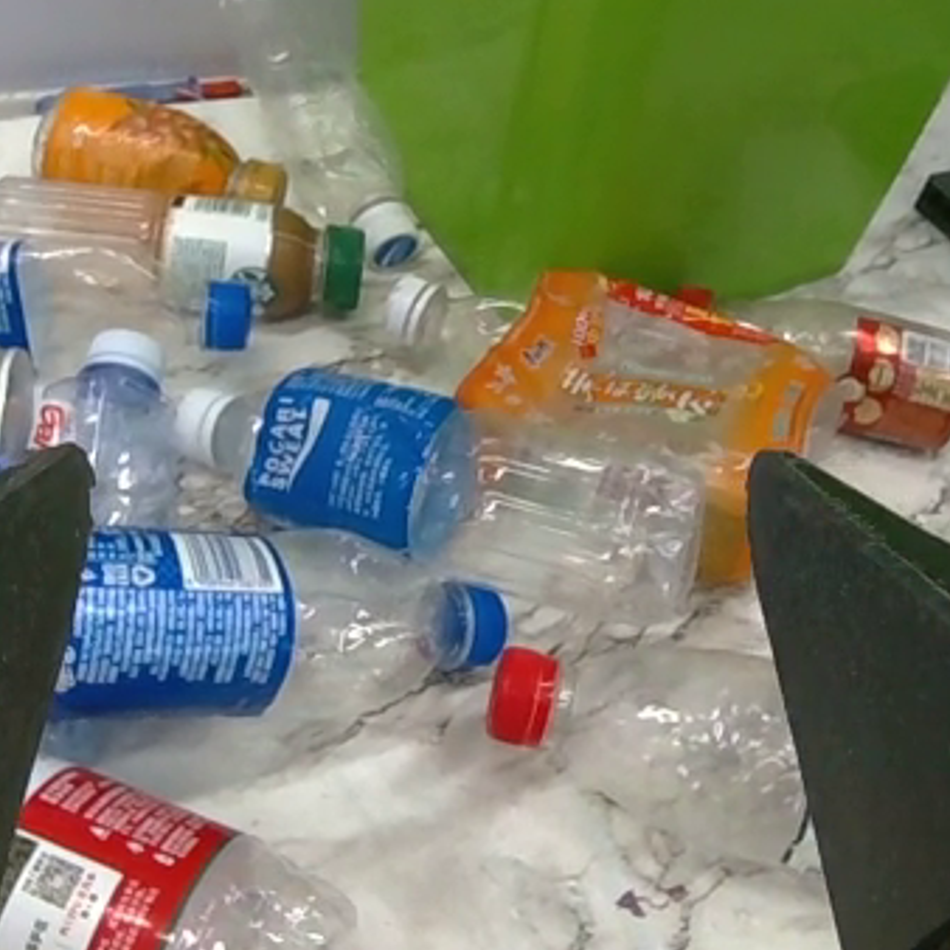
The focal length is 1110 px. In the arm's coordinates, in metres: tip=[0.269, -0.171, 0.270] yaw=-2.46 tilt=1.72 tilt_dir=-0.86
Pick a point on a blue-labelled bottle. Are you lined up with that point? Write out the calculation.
Blue-labelled bottle: at (330, 451)
Where the gripper would land, going straight down: below the picture
Gap right in the picture ≈ -0.014 m
Gap up in the picture ≈ 0.179 m
Picture right, in the arm's axes = (cos(yaw), sin(yaw)) = (cos(-2.46), sin(-2.46)) = (-0.777, -0.630)
Picture up, in the arm's axes = (-sin(yaw), cos(yaw)) = (0.630, -0.777)
Move = gap right × picture right + gap up × picture up = -0.014 × (-0.777, -0.630) + 0.179 × (0.630, -0.777) = (0.124, -0.130) m
Target = tip + move = (0.269, -0.171) + (0.124, -0.130) = (0.393, -0.301) m
Distance to move = √(0.124² + (-0.130)²) = 0.180 m
Lined up (within 0.02 m)? 0.180 ≥ 0.02, so no
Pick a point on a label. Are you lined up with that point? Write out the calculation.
Label: at (186, 616)
Where the gripper would land, going straight down: below the picture
Gap right in the picture ≈ -0.050 m
Gap up in the picture ≈ 0.088 m
Picture right, in the arm's axes = (cos(yaw), sin(yaw)) = (cos(-2.46), sin(-2.46)) = (-0.777, -0.630)
Picture up, in the arm's axes = (-sin(yaw), cos(yaw)) = (0.630, -0.777)
Move = gap right × picture right + gap up × picture up = -0.050 × (-0.777, -0.630) + 0.088 × (0.630, -0.777) = (0.094, -0.037) m
Target = tip + move = (0.269, -0.171) + (0.094, -0.037) = (0.363, -0.208) m
Distance to move = √(0.094² + (-0.037)²) = 0.101 m
Lined up (within 0.02 m)? 0.101 ≥ 0.02, so no
